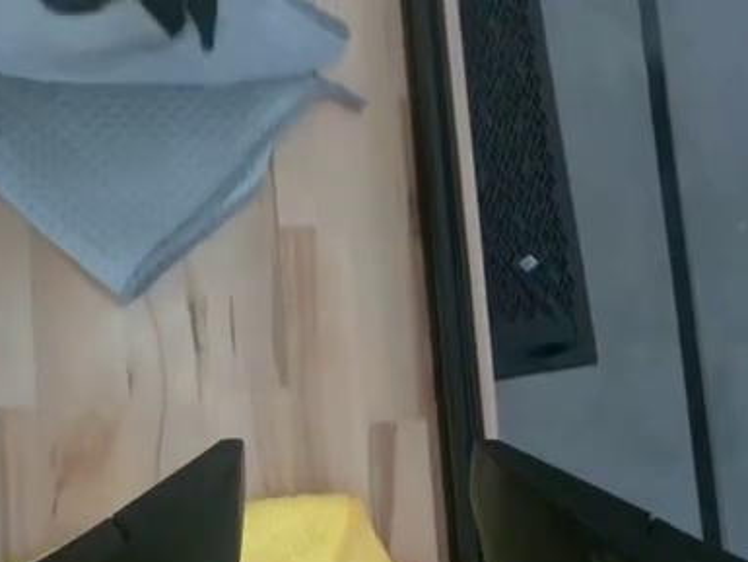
[request] Determine the vertical component, in the gripper camera image, of the light grey towel at [117, 127]'s offset from the gripper's pointing line. Tell me briefly.
[reply] Estimate: 5.1 centimeters up.
[request] Is the gripper going to be short of the light grey towel at [117, 127] even after moving 60 centimeters in the direction it points? (yes/no)
[reply] no
[request] does the tool need to go right to center on the light grey towel at [117, 127]
(yes/no)
[reply] no
